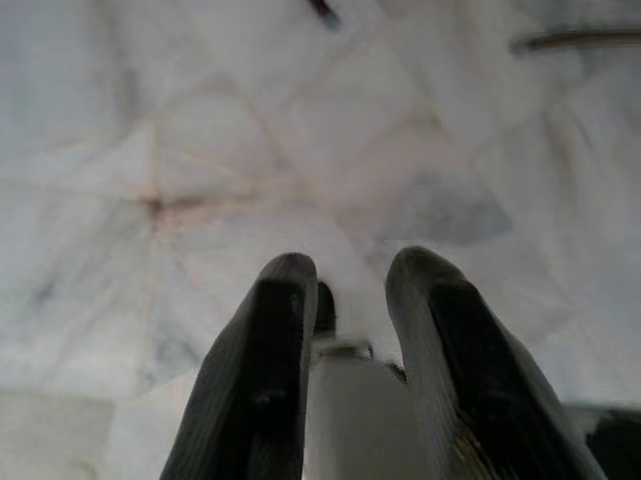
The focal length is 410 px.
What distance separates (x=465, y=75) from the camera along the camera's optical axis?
0.82m

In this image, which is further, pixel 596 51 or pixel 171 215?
pixel 596 51

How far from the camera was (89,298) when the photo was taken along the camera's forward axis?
2.154 feet

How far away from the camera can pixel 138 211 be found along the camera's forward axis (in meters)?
0.67

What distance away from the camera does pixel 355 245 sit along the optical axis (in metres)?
0.69

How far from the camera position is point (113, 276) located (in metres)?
0.66

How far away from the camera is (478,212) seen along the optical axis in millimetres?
724

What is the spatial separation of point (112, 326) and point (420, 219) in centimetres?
53.5

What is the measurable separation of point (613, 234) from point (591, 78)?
13.35 inches

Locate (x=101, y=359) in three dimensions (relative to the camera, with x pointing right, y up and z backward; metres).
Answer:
(-0.356, -0.193, -0.651)

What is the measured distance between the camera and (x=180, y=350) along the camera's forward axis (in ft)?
2.16

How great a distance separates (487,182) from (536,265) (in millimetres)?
177

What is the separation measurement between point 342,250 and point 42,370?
0.52 meters

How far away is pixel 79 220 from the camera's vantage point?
0.66 metres

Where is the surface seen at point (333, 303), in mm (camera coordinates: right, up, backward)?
(15, -107, -680)

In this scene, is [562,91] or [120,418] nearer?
[120,418]

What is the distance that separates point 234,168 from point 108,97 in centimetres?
24.5

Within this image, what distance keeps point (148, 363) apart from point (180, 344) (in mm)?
59

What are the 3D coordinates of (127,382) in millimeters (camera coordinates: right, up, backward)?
(-314, -230, -650)

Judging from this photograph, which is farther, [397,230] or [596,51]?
[596,51]

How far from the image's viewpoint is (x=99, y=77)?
0.69 meters
